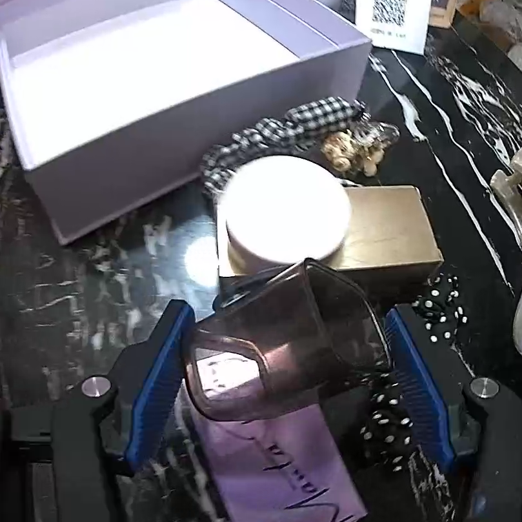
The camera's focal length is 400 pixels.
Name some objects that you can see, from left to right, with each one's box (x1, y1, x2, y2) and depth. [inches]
1. black white checkered scrunchie: [201, 97, 367, 197], 8.2 in
2. gold box: [216, 186, 443, 305], 6.7 in

